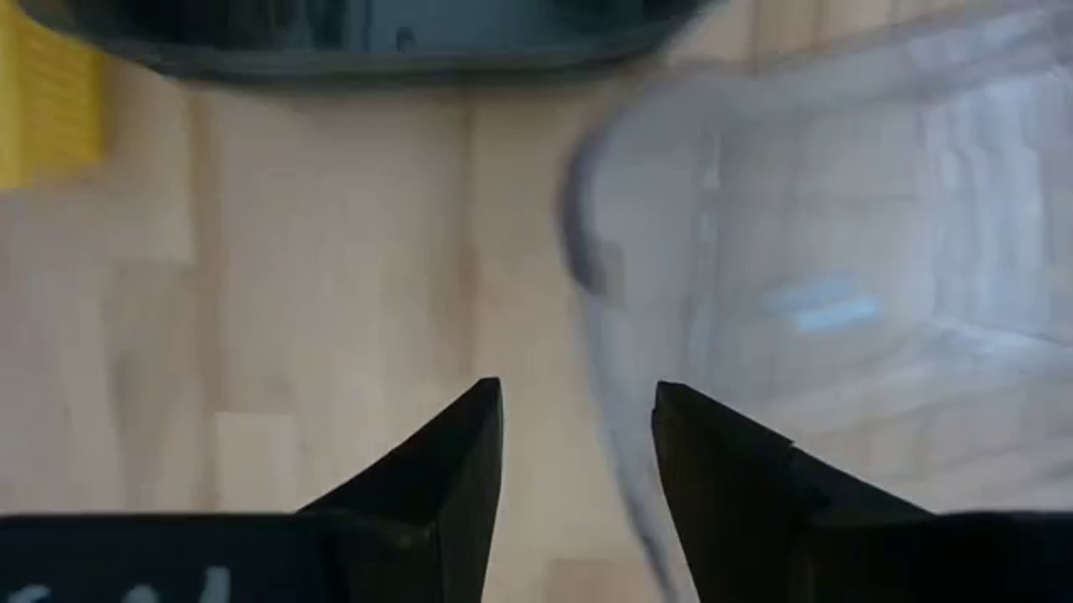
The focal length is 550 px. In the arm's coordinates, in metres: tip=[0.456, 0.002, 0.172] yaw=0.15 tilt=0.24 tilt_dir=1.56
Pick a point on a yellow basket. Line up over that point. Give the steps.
Yellow basket: at (51, 66)
Going straight down, the gripper lands at: (540, 296)
Offset right in the image ≈ -0.206 m
Offset up in the image ≈ 0.101 m
Image right, in the arm's axes = (cos(yaw), sin(yaw)) = (cos(0.15), sin(0.15)) = (0.989, 0.149)
Image up, in the arm's axes = (-sin(yaw), cos(yaw)) = (-0.149, 0.989)
Move = offset right × image right + offset up × image up = -0.206 × (0.989, 0.149) + 0.101 × (-0.149, 0.989) = (-0.219, 0.069) m
Goal = tip + move = (0.456, 0.002) + (-0.219, 0.069) = (0.237, 0.071) m
Distance to move = √((-0.219)² + 0.069²) = 0.230 m
Lined up before the move (within 0.02 m)? 0.230 ≥ 0.02, so no
